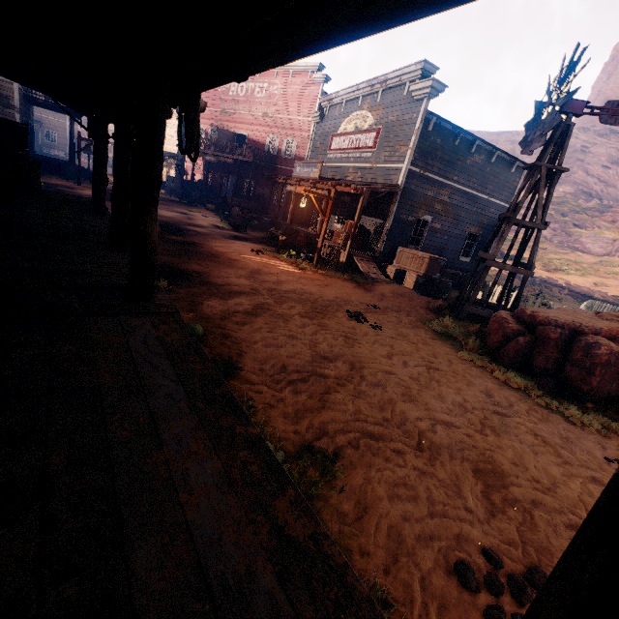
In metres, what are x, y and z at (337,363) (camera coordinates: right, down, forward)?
(0.50, 0.98, 5.67)

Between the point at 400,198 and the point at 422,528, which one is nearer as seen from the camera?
the point at 422,528

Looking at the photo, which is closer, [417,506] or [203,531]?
[203,531]

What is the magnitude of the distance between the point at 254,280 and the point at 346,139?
40.3 ft

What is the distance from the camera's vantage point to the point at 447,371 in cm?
654

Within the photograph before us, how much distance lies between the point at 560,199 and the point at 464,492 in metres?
68.2

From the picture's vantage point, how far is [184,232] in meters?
14.2

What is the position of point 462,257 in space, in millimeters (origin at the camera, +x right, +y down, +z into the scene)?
(8498, -2868, 17156)

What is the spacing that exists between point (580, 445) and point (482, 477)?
8.58ft

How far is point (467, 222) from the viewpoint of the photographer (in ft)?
53.5

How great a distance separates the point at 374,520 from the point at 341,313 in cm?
588

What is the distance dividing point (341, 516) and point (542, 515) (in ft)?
7.77

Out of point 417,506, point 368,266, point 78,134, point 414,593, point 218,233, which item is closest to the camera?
point 414,593

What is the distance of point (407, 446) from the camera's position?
157 inches

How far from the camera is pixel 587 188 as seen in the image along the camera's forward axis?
56.8 meters

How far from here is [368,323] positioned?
27.0ft

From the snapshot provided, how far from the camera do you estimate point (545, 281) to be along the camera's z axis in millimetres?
30391

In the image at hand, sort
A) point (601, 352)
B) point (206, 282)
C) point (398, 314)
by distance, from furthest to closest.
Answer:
point (398, 314)
point (206, 282)
point (601, 352)

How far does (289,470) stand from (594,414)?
6.46m

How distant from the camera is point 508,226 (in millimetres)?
9930

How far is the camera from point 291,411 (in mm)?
4074

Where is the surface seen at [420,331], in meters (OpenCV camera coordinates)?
(3.13, 0.62, 8.75)

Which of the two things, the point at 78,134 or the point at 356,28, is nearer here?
the point at 356,28
